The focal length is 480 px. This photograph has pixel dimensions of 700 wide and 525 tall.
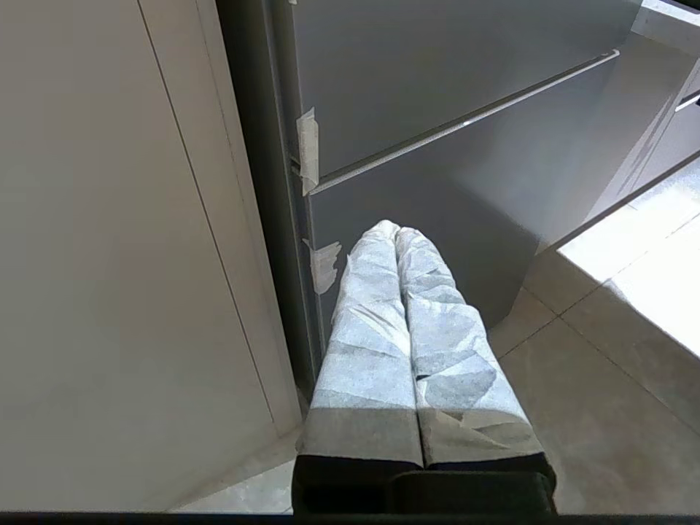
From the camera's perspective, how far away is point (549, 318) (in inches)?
55.14

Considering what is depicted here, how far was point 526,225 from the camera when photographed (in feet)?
3.332

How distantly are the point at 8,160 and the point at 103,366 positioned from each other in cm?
32.9

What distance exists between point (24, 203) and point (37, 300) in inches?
5.01

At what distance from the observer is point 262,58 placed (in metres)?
0.470

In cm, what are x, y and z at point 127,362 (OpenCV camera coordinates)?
(-31.8, 14.0, 67.7)

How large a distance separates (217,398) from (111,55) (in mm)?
629

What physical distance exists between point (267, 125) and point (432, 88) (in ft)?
0.652

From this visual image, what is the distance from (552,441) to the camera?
3.797 ft

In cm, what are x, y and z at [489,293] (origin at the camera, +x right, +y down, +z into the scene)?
(32.8, 7.2, 115.4)

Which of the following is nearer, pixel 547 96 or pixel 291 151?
pixel 291 151

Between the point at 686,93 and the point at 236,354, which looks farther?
the point at 686,93

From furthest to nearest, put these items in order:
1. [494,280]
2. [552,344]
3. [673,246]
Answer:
[673,246] > [552,344] > [494,280]

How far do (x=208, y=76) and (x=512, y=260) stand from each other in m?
0.829

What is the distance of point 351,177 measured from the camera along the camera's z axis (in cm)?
58.5

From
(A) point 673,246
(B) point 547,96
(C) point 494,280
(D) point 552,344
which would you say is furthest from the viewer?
(A) point 673,246

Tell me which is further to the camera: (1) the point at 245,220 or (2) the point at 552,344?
(2) the point at 552,344

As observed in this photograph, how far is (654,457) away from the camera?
113.6 cm

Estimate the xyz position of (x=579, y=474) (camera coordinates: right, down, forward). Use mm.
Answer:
(528, 491, 1111)

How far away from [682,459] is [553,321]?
440 millimetres

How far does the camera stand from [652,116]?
1.295 m

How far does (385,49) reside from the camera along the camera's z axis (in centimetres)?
49.1

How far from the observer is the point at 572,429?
118.0cm
